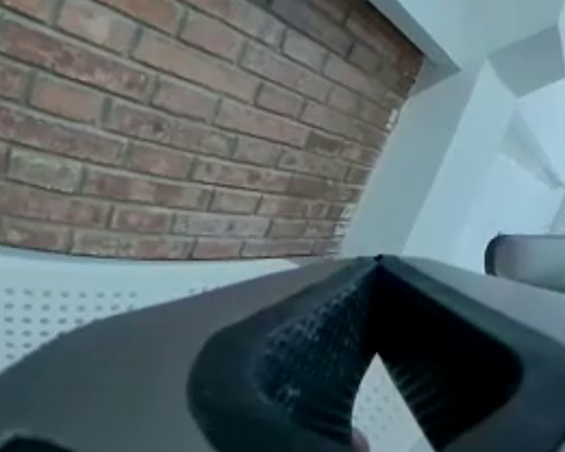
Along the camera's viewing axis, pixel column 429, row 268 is 10.0 centimeters out.
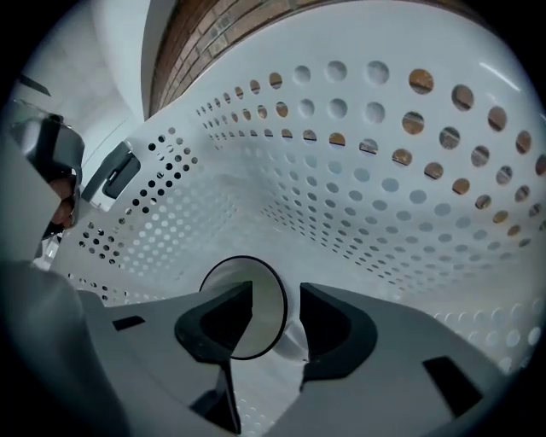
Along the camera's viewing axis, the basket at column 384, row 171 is 4.9 centimeters out.
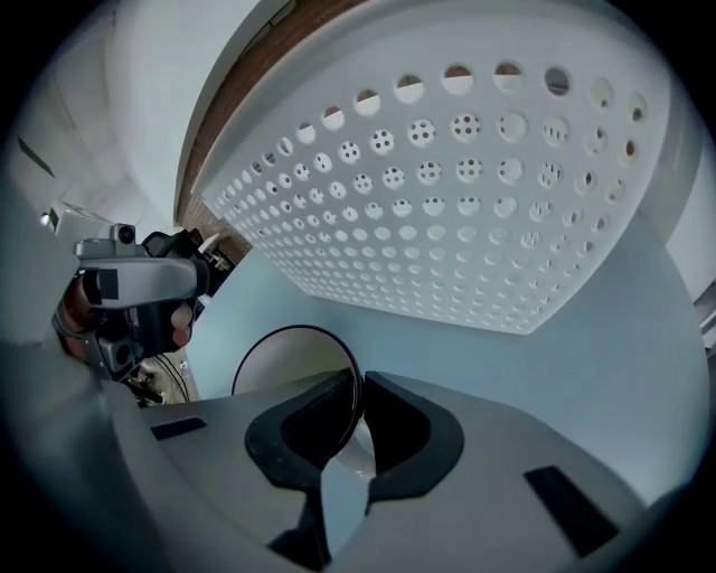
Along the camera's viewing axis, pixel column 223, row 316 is 35.3 centimeters out.
